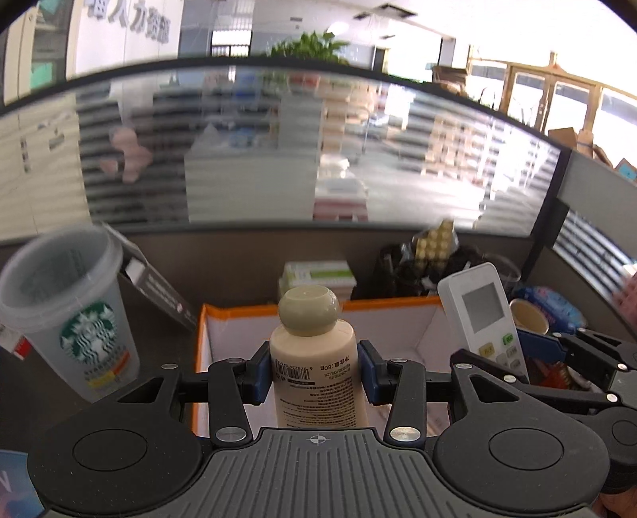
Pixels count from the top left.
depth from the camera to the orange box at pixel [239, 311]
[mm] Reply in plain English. The camera sees the orange box at pixel [239, 311] at a depth of 296 millimeters.
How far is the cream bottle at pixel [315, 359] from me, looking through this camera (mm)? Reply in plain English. The distance between the lens and the cream bottle at pixel [315, 359] is 111 millimeters.
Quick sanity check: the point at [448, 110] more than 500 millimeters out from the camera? No
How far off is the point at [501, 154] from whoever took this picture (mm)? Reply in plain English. The point at [501, 154] appears at a camera distance of 401 millimeters.
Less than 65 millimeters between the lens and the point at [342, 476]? Yes
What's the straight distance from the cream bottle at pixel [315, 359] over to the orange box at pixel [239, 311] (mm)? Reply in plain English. A string stretched from the cream bottle at pixel [315, 359] to the orange box at pixel [239, 311] would measure 202 millimeters.
